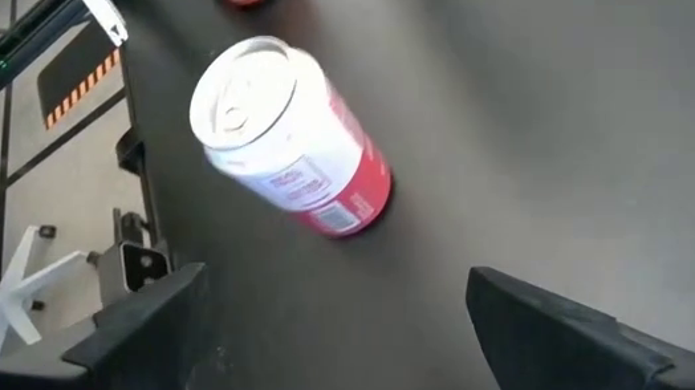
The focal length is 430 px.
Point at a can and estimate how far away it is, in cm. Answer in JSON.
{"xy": [277, 130], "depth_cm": 17.8}
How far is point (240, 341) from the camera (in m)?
0.287
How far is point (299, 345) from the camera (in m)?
0.266
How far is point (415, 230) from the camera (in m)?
0.256
